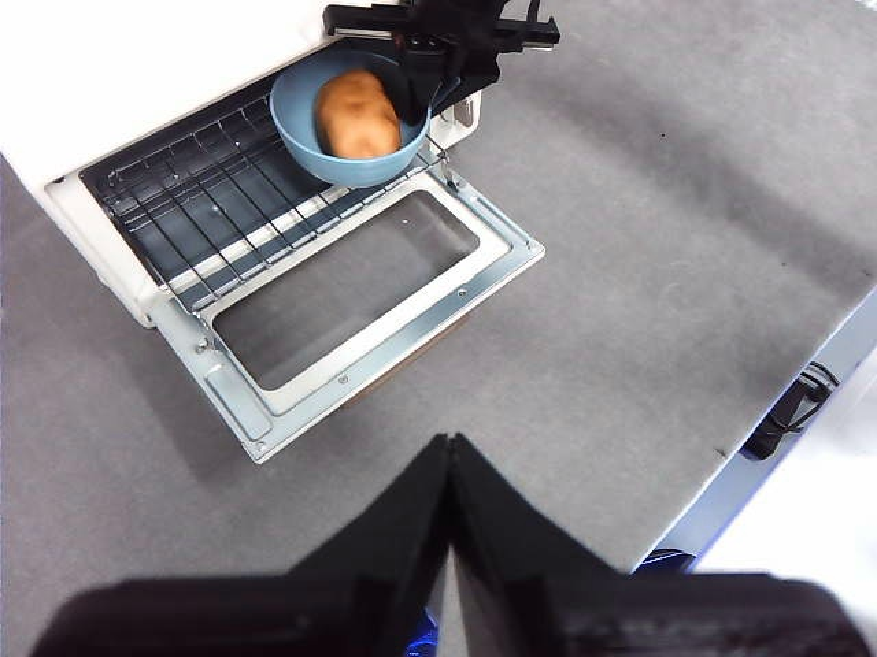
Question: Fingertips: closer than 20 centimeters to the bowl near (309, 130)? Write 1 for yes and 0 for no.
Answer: 0

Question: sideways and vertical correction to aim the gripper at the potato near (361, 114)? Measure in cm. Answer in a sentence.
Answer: You'd go 6.7 centimeters left and 5.9 centimeters up.

